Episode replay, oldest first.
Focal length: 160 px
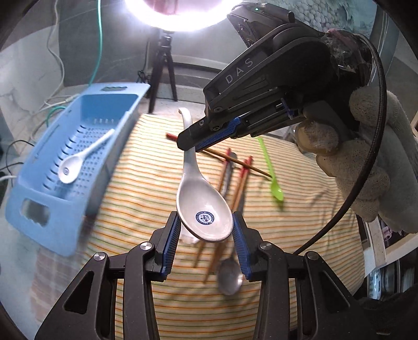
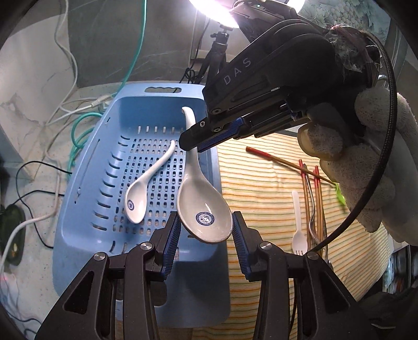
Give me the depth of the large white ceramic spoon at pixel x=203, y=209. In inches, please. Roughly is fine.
5 inches

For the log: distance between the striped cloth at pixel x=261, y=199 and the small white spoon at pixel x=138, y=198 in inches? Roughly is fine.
7 inches

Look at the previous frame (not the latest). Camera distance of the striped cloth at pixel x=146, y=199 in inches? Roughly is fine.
8 inches

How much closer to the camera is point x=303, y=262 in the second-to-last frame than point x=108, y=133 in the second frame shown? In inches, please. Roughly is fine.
6 inches

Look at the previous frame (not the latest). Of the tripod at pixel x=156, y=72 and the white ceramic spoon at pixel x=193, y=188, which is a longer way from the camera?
the tripod

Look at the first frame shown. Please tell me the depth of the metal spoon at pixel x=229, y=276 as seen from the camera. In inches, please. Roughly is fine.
6 inches

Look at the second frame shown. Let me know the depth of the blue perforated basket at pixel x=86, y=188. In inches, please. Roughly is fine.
6 inches

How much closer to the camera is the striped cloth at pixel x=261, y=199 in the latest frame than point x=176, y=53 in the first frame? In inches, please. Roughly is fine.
6 inches

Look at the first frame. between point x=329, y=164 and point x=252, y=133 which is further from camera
point x=252, y=133

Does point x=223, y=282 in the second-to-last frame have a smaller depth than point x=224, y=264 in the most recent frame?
no

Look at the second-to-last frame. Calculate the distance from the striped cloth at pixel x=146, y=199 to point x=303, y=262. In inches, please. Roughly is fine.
8 inches

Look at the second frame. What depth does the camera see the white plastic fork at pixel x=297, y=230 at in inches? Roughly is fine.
8 inches

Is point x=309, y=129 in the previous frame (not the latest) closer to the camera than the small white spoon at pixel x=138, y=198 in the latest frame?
yes

